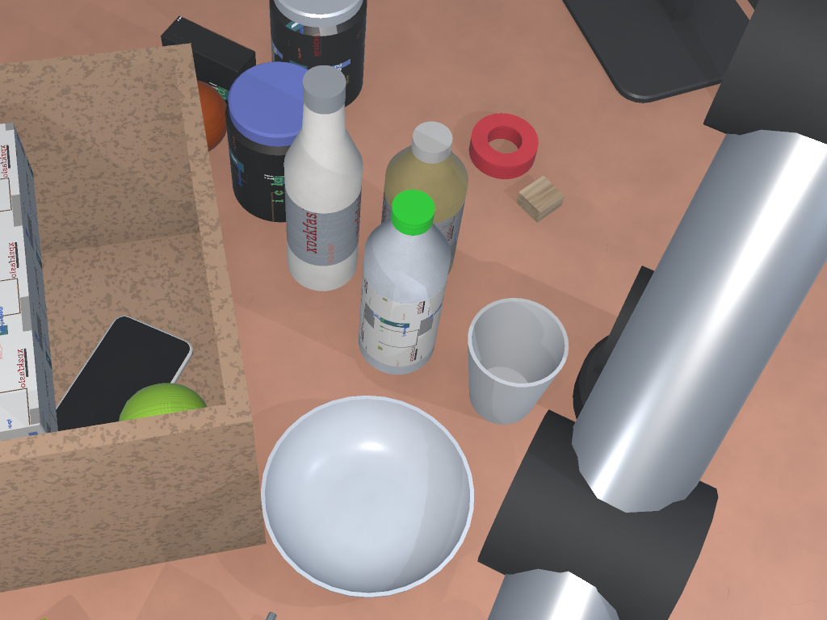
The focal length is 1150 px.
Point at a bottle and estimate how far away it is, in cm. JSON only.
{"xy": [403, 286], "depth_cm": 83.0}
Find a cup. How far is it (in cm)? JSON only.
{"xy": [513, 356], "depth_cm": 94.0}
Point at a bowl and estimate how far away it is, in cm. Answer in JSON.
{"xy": [367, 496], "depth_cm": 88.7}
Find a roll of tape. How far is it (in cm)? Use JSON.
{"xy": [499, 160], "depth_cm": 104.3}
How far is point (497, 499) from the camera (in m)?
0.899
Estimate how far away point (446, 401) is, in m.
0.938
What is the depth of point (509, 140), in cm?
107.9
